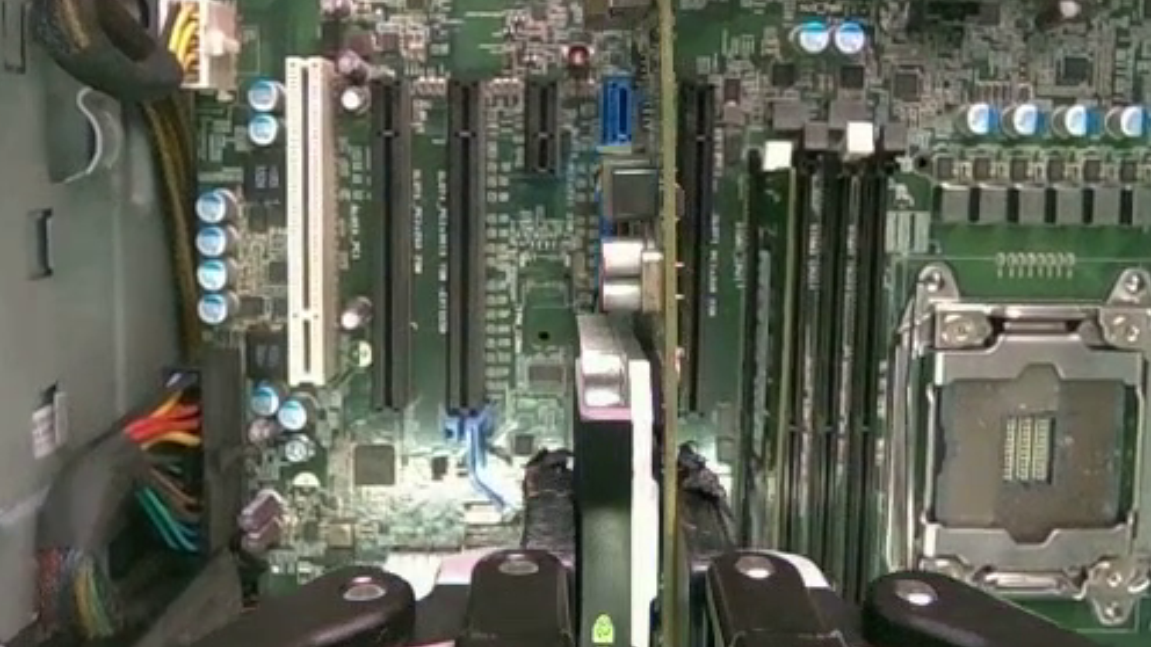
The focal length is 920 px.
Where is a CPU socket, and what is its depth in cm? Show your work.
Pixel: (1036, 455)
Edge pixels: (1029, 595), (1036, 305)
Apparent size = sqrt((1036 - 1029)**2 + (595 - 305)**2) = 290 px
Physical size ~ 8.3 cm
Distance from the camera = focal length * physical size / apparent size = 920 * 8.3 / 290 = 26.3 cm
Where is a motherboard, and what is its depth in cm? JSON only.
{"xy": [996, 188], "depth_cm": 24.2}
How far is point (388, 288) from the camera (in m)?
0.250
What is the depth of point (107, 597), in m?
0.190
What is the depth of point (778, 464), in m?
0.253
